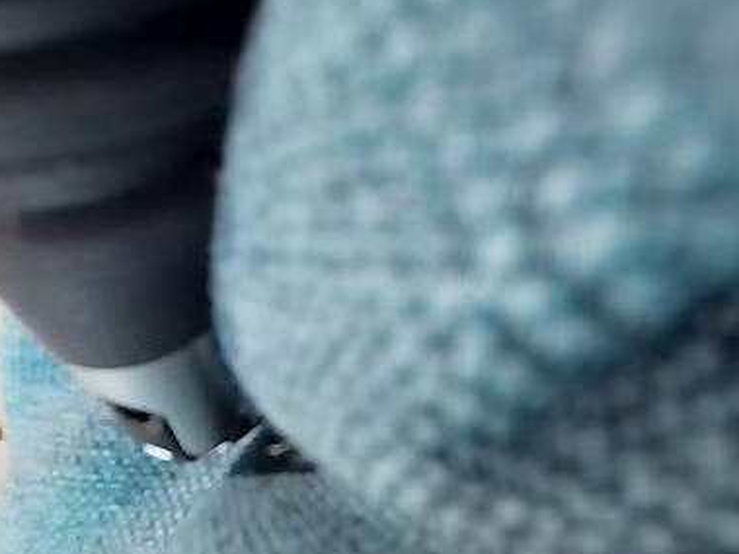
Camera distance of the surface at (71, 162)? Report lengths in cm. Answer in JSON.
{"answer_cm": 5.9}

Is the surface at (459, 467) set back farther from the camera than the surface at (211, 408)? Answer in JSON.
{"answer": false}

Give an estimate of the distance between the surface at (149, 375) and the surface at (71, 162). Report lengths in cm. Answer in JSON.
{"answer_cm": 3.2}

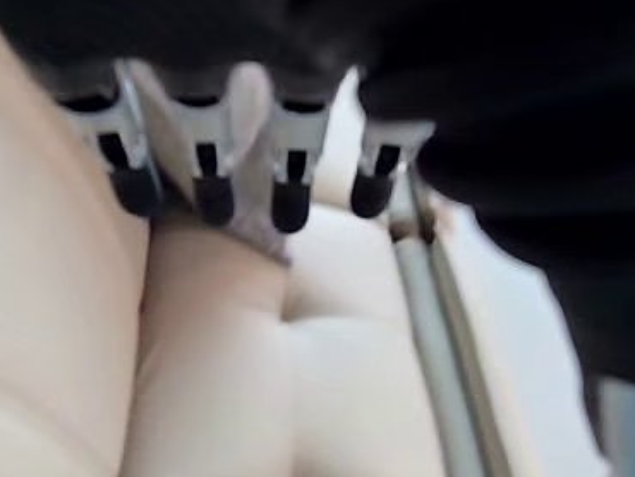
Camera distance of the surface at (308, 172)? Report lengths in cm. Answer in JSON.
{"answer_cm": 18.2}

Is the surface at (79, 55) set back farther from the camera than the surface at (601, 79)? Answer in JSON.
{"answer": true}

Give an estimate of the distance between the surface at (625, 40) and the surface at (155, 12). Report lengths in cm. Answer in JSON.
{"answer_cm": 6.9}

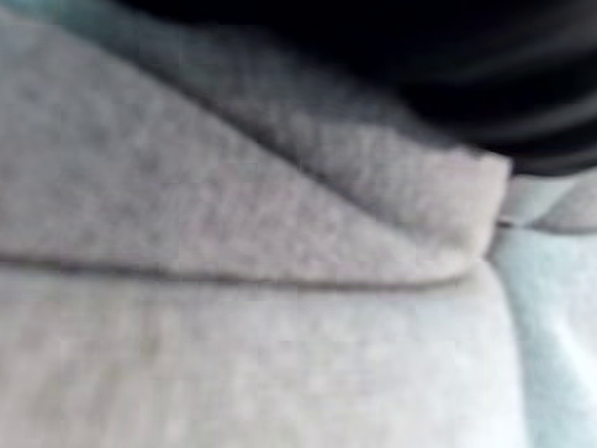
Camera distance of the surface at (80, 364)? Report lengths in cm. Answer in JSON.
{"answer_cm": 4.3}

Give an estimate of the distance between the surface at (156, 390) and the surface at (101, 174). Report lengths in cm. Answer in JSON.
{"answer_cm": 2.8}

